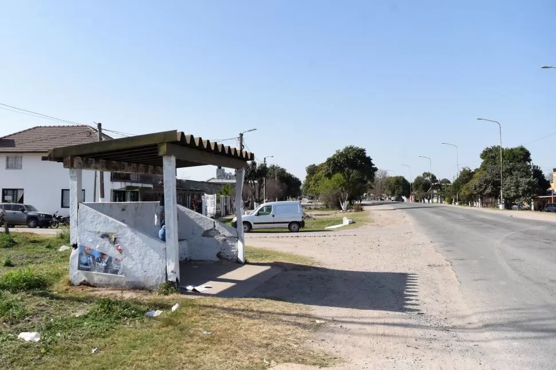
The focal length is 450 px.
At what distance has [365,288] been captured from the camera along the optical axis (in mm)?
9586

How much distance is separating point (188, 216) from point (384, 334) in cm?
729

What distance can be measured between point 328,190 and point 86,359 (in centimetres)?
5428

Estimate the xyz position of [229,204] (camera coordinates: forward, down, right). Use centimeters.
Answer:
(5191, 222, -560)

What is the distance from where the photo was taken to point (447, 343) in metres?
5.94

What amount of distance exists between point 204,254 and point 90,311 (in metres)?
5.61

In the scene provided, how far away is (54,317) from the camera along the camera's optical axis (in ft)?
21.1

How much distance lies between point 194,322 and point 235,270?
15.4 feet

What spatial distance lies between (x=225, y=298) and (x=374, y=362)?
3583mm

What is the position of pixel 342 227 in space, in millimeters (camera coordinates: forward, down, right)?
(29688, 2823, 4263)

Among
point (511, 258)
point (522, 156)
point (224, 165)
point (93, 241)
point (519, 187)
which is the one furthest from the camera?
point (522, 156)

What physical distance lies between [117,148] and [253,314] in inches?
171

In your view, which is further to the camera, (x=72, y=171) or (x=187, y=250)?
(x=187, y=250)

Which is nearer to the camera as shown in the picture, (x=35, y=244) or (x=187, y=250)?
(x=187, y=250)

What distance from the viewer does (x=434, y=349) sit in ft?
18.8

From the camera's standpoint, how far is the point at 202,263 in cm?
1198

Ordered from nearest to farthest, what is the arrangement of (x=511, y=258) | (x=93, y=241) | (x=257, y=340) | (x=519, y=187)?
(x=257, y=340), (x=93, y=241), (x=511, y=258), (x=519, y=187)

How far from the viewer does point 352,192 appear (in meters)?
60.5

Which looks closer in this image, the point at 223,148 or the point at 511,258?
the point at 223,148

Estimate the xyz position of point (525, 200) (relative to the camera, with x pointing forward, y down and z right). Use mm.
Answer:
(56500, 1983, 31118)

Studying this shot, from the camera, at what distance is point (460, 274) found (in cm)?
1118

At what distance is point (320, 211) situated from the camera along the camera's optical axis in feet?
189

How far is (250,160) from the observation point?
12.5 meters
